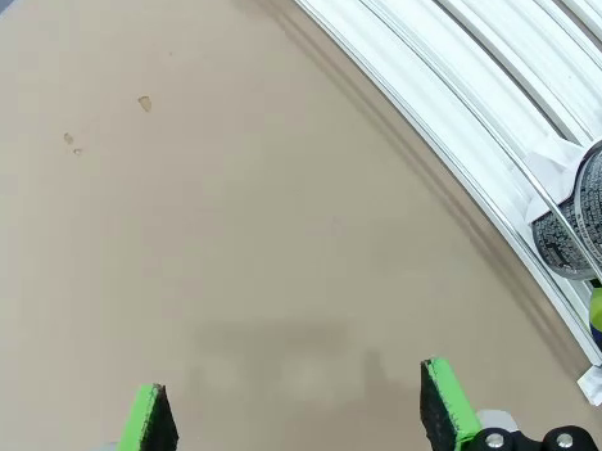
### quick q: the point at (x=93, y=14) under 6.2 in from the cam?
No

### Can you estimate how far the point at (x=261, y=44) is from the point at (x=360, y=422)?
Approx. 8.9 in

### Distance of the rack at (x=435, y=45) from the lens? Answer unknown if you can't see it.
Approx. 10.1 in

